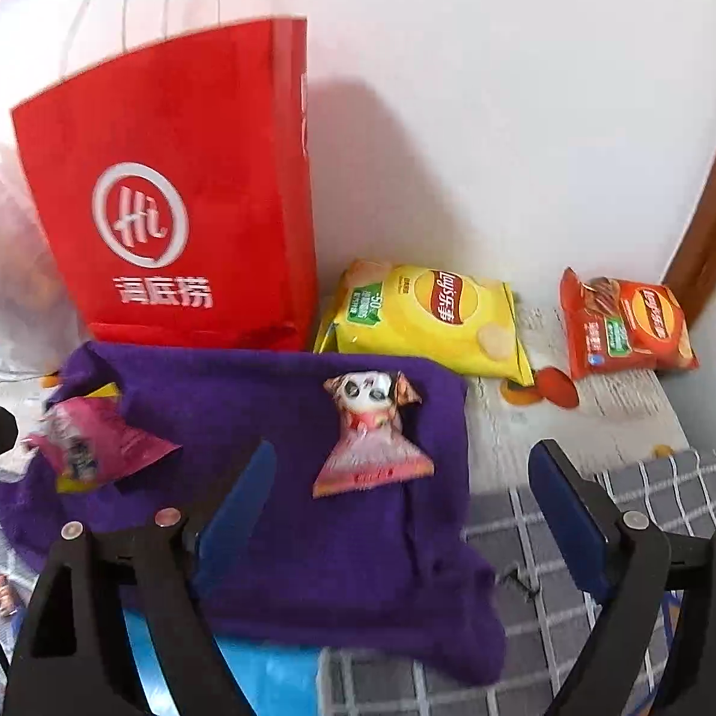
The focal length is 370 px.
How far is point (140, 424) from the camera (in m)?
0.251
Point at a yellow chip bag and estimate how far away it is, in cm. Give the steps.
Location: (456, 321)
Edge pixels: (333, 304), (516, 333)
Span in pixels = √((516 − 333)² + (333 − 304)²) = 185 px
Physical span ≈ 16.6 cm
Distance from the camera = focal length × physical span ÷ span in pixels = 370 × 16.6 ÷ 185 = 33.2 cm
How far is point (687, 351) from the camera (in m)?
0.349
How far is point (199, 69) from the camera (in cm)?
13.1
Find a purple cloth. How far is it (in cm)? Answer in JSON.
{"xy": [376, 567], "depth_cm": 20.1}
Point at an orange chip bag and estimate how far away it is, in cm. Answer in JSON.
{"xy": [620, 324], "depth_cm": 34.3}
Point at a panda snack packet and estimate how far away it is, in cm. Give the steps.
Location: (372, 454)
Edge pixels: (355, 372), (374, 486)
Span in pixels = √((374 − 355)² + (486 − 372)²) = 116 px
Physical span ≈ 7.7 cm
Distance from the camera = focal length × physical span ÷ span in pixels = 370 × 7.7 ÷ 116 = 24.6 cm
